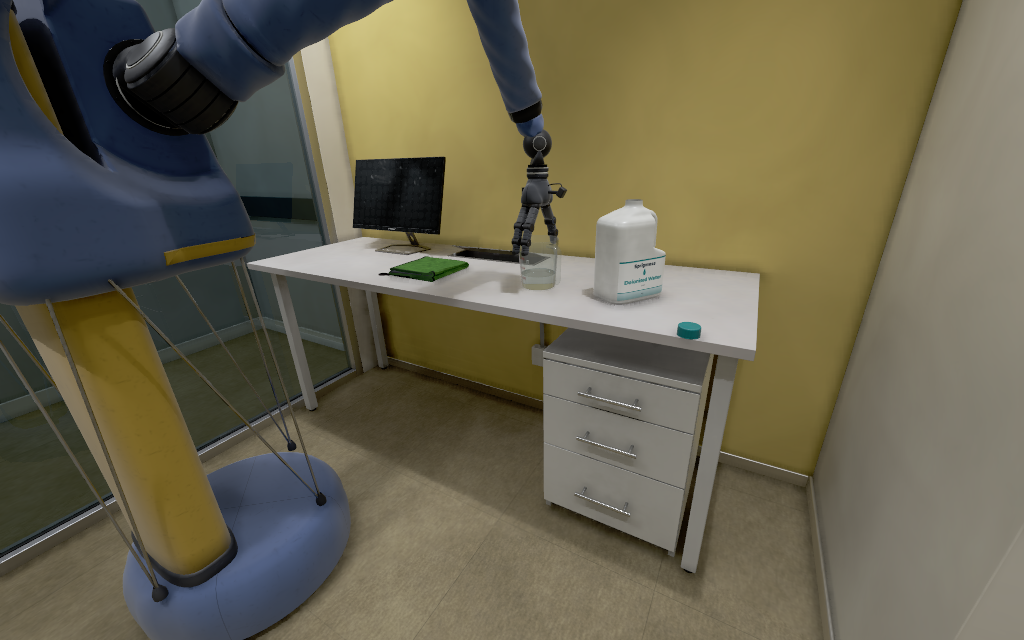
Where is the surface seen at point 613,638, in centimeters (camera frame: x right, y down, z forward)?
(25.2, 79.2, 100.5)

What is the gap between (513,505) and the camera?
1.398 m

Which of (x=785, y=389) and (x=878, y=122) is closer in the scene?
(x=878, y=122)

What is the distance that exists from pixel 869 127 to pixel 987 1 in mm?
285

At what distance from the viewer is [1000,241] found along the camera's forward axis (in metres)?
0.606

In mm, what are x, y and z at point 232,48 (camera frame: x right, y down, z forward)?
(-449, -436, 649)

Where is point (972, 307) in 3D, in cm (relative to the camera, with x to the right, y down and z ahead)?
(73.6, -2.0, 64.6)

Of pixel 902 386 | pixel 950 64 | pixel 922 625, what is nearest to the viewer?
pixel 922 625

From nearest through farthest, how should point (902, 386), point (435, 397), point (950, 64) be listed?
point (902, 386) < point (950, 64) < point (435, 397)

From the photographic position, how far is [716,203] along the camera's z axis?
1.273 metres

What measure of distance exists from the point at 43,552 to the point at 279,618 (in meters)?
0.912

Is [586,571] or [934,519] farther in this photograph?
[586,571]

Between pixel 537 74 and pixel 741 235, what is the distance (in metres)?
0.877

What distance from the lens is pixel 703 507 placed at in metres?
1.052

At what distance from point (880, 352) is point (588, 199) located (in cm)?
94.5

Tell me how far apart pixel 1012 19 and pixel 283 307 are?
217.8 cm

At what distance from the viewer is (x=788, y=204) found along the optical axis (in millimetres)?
1182

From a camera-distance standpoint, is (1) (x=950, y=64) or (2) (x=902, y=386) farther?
(1) (x=950, y=64)

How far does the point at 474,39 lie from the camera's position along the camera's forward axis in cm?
148.1

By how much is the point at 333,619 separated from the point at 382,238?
158.4 centimetres

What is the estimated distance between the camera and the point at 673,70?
1.211m

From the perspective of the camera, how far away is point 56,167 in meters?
0.621

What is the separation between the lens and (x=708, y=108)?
3.935 feet
